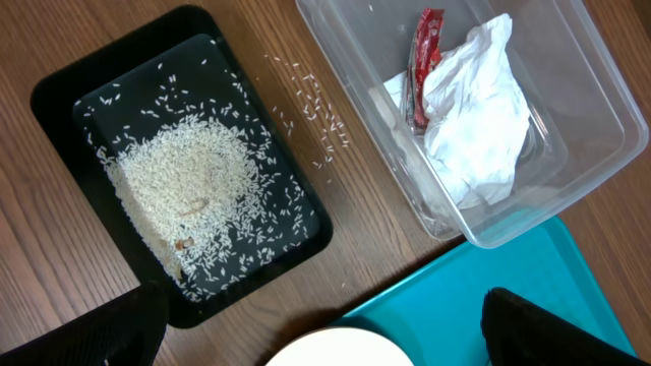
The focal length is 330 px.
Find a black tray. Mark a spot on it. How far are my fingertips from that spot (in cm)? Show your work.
Where the fingertips would meet: pixel (323, 301), depth: about 9.5 cm
Black tray: pixel (181, 40), depth: about 34.1 cm
Ahead = object depth - fingertip depth = 34.1 - 9.5 = 24.6 cm
Right of the fingertips: about -15.0 cm
Down from the fingertips: about -18.4 cm
Straight-line distance = sqrt(ahead^2 + right^2 + down^2) = sqrt(24.6^2 + (-15.0)^2 + (-18.4)^2) = 34.2 cm
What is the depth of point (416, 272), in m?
0.363
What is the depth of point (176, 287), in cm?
34.6
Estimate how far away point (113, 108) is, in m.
0.340
